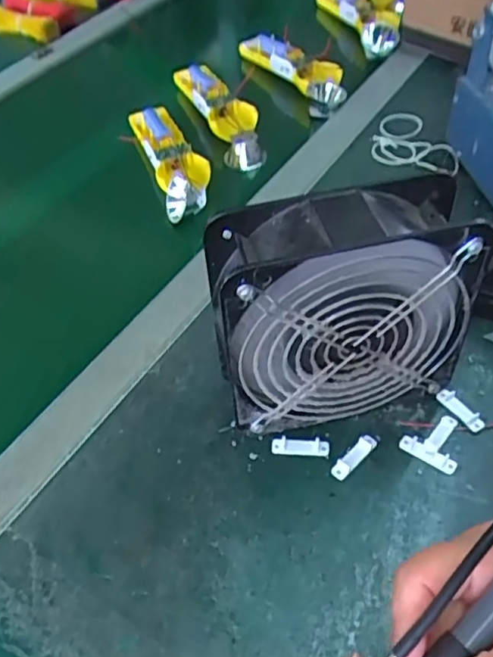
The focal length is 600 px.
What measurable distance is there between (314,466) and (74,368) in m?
1.610

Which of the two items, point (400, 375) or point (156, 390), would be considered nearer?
point (400, 375)

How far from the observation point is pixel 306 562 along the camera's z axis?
34.2 centimetres

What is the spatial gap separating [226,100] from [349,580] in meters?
0.536

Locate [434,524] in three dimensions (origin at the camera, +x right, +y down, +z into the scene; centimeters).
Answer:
(11.3, 11.7, 35.5)

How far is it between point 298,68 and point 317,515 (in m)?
0.572

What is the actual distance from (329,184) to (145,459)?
449 millimetres

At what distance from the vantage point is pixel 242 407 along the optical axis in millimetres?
374

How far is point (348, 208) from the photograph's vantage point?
323 mm

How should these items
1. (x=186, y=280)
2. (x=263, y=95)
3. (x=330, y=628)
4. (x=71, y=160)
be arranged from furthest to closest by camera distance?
(x=71, y=160), (x=263, y=95), (x=186, y=280), (x=330, y=628)

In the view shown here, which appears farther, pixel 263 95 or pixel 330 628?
pixel 263 95

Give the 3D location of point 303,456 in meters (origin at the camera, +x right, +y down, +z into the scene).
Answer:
(0.037, 0.084, 0.389)

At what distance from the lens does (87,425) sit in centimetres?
41.2

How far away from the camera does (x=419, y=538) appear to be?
13.73 inches

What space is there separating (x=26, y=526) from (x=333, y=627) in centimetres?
19.4

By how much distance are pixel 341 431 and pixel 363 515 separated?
0.192ft

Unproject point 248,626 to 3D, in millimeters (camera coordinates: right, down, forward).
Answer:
(1, 162, 320)

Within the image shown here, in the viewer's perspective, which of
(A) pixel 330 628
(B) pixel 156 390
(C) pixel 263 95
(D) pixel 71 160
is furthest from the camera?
(D) pixel 71 160

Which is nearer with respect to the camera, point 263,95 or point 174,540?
point 174,540

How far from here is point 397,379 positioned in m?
0.382

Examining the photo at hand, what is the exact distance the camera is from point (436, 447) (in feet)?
1.255

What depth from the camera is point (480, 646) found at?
21.6 centimetres

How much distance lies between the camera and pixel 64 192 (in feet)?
5.046
